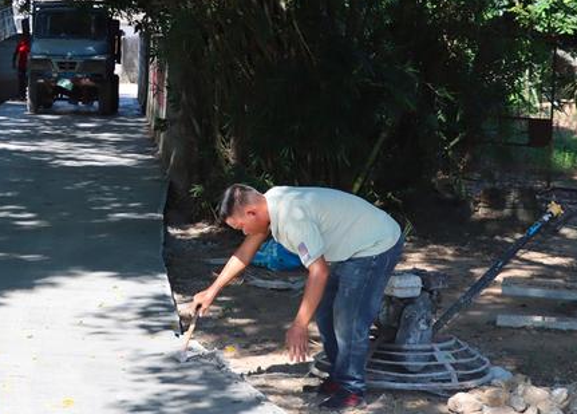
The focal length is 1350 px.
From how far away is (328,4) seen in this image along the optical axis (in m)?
12.2

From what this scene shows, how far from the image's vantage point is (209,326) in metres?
9.80

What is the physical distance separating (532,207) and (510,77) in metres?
1.96

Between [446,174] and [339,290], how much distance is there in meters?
7.33

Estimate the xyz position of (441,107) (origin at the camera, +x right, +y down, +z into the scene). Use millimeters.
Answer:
(1523, -988, 13521)

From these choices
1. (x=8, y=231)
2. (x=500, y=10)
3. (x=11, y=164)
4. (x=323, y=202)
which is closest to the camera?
(x=323, y=202)

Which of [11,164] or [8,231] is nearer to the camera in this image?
[8,231]

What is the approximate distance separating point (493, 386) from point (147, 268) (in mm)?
4447

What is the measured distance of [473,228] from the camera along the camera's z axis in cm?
1452

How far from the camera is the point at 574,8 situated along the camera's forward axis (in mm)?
25158

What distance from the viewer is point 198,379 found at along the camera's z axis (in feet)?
25.7

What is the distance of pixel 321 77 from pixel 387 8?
1.63 metres

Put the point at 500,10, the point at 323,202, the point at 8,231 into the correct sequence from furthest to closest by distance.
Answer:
the point at 500,10 > the point at 8,231 > the point at 323,202

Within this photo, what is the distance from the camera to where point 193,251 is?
520 inches

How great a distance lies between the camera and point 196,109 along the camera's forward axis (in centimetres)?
1479

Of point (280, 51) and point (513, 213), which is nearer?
point (280, 51)

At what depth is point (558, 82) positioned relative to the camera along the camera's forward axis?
16.3 meters

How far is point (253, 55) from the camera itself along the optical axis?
1266cm

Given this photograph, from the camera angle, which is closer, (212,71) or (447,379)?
(447,379)

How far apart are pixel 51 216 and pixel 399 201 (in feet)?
12.2

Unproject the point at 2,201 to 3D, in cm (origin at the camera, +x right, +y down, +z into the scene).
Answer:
(-321, -6, 1522)

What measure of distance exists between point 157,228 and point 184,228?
1.00 metres

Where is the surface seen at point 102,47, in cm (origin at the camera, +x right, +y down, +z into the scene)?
(-403, -345, 2947)
